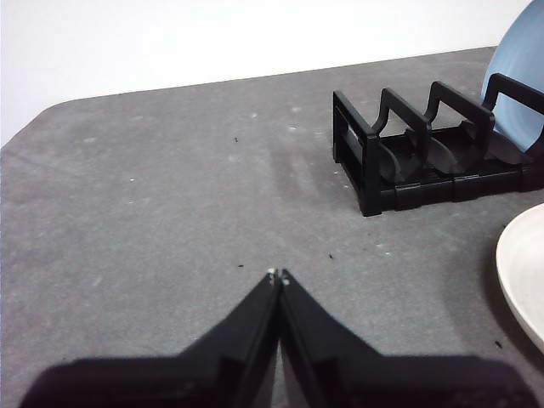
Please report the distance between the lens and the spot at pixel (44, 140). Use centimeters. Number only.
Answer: 57.0
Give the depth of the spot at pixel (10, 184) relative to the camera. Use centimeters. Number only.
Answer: 46.2
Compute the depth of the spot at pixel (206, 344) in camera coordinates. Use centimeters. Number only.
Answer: 8.2
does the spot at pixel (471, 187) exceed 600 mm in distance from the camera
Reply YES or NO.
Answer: NO
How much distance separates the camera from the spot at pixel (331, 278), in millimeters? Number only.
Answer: 289
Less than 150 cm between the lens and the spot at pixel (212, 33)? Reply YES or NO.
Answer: YES
